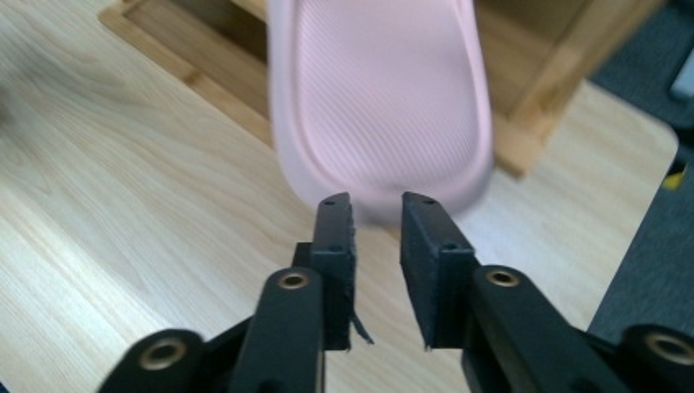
How far is pixel (195, 113) from me, looking through this camera?
385 mm

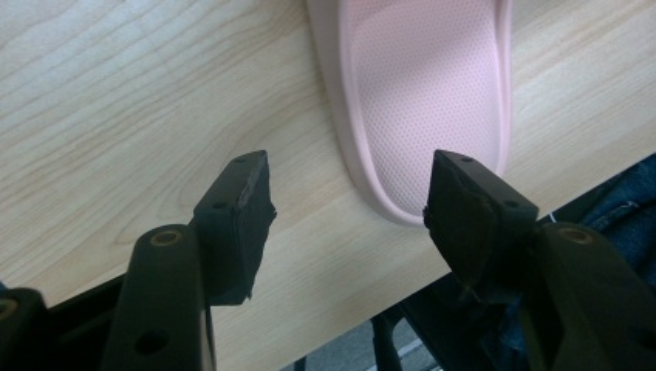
How far is pixel (297, 289) from me, looking through this camera?
214 mm

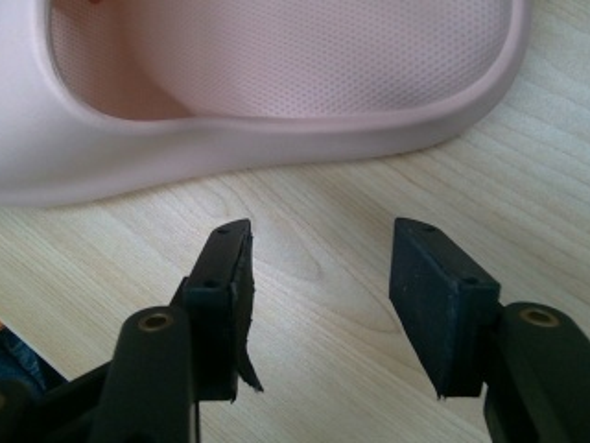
How far is pixel (201, 39) from me, looking through this camera?
155 mm

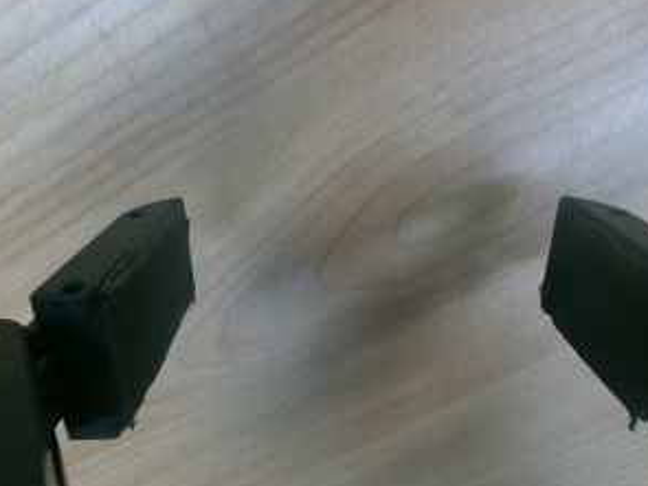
How far is pixel (207, 341) from me, looking through this camera?
129 mm

